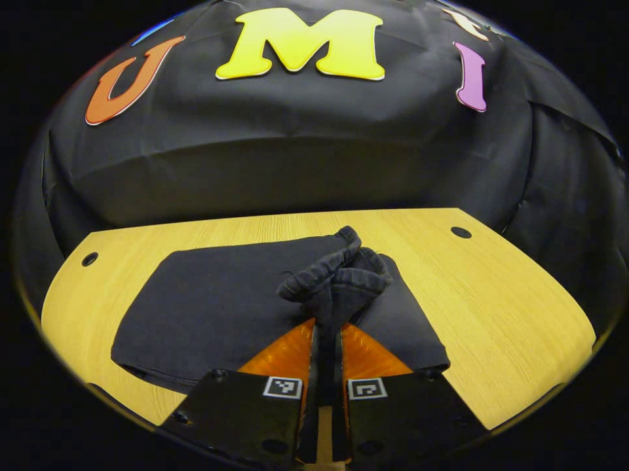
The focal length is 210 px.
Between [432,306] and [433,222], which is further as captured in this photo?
[433,222]

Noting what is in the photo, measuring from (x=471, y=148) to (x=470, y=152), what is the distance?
0.012 meters

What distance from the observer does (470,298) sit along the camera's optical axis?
0.221 m

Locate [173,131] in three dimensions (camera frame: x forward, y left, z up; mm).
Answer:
(314, 301, 246)

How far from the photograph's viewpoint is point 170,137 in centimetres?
31.9

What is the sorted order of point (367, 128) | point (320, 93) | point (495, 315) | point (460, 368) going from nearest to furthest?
point (460, 368), point (495, 315), point (320, 93), point (367, 128)

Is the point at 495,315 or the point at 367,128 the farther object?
the point at 367,128

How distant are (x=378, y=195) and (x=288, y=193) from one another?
211 millimetres

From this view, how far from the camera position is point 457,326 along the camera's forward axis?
0.612ft

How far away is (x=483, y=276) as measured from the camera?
25.8 centimetres

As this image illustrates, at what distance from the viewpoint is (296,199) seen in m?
0.462

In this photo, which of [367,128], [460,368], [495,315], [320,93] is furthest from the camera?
[367,128]

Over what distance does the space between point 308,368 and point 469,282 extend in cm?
29.0

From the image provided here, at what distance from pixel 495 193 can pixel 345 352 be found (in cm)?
76.8

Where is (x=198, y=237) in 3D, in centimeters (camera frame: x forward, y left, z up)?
(36.5, 22.6, -0.4)

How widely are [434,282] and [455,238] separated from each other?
176 millimetres

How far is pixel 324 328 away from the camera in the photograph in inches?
5.23

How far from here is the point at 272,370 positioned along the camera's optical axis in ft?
0.271

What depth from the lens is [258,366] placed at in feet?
0.280

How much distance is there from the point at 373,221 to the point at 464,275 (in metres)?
0.223

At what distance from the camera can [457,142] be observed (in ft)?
1.314

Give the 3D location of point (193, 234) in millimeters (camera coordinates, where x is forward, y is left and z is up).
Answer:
(375, 245, 3)

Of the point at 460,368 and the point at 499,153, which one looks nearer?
the point at 460,368
